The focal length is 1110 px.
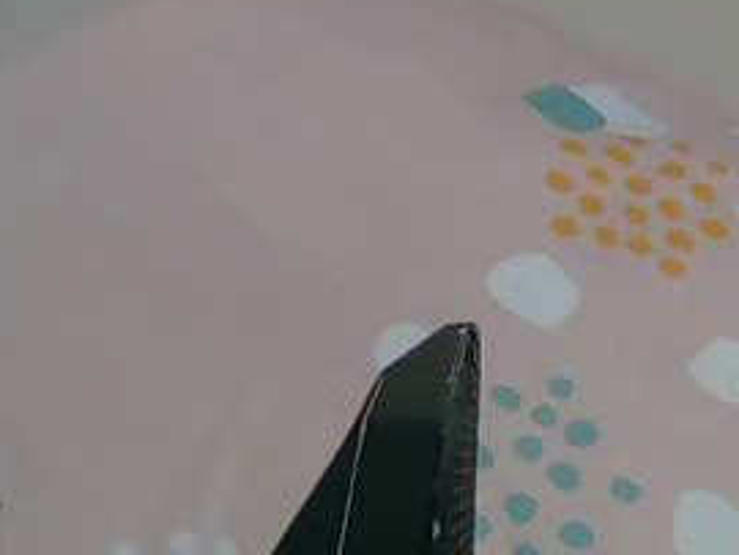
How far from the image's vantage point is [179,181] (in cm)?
31.9

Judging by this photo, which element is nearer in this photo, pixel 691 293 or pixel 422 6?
pixel 691 293

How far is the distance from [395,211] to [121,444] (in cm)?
8.6

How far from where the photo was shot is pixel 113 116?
0.347 metres

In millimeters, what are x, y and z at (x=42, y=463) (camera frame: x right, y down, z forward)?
(-73, 42, 270)

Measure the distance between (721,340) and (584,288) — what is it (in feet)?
0.114

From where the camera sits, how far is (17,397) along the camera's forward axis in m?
0.285

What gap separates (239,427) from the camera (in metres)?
0.260

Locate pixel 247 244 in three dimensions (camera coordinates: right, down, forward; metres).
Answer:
(-0.030, -0.009, 0.295)

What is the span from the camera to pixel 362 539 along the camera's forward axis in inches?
3.19

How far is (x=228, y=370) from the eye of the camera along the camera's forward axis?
10.68 inches

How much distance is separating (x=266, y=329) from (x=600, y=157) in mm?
98

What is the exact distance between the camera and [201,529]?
0.809 feet

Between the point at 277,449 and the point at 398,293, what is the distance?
4.7 cm

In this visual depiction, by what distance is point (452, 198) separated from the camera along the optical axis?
28.8 centimetres

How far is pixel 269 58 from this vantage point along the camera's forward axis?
34.6cm

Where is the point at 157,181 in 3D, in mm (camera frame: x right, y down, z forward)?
(-58, -27, 321)

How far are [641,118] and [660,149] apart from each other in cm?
1.5

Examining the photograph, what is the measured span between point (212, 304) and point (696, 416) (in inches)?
4.80
